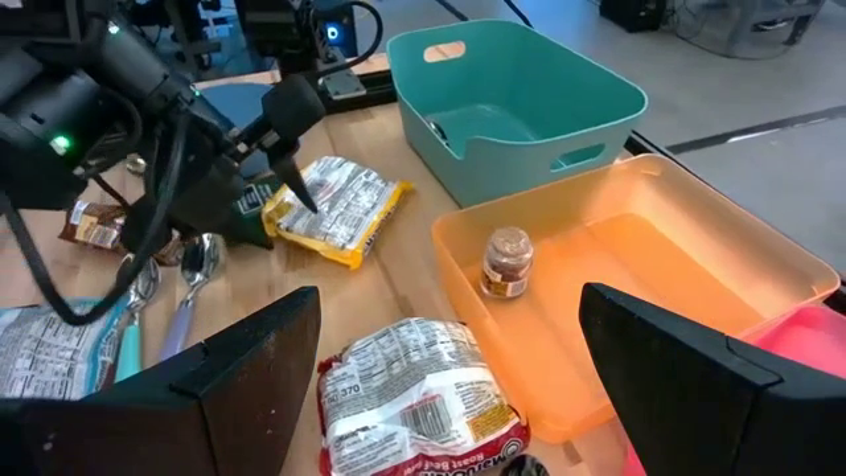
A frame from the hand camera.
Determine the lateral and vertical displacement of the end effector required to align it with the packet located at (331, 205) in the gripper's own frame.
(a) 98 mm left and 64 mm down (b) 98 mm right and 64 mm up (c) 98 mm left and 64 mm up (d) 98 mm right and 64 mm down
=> a
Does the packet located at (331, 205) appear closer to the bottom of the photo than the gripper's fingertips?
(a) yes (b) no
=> b
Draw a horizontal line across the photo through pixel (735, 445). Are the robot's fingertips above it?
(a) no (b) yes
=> b
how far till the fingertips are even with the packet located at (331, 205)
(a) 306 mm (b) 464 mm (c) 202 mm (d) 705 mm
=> a
